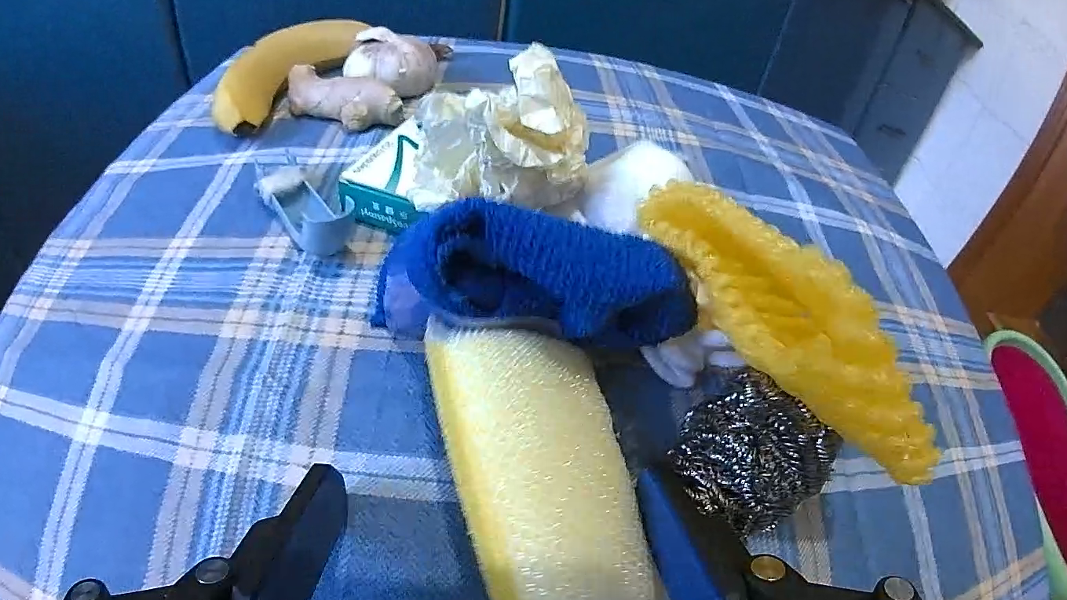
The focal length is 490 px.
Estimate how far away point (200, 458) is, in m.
0.123
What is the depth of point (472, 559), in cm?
11.7
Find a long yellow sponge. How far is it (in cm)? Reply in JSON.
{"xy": [546, 499], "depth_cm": 9.8}
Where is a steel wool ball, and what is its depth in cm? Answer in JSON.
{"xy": [750, 451], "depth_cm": 10.3}
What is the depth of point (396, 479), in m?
0.128
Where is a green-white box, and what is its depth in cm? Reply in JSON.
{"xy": [381, 184], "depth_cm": 17.2}
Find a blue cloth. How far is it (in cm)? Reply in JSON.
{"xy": [546, 271], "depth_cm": 10.3}
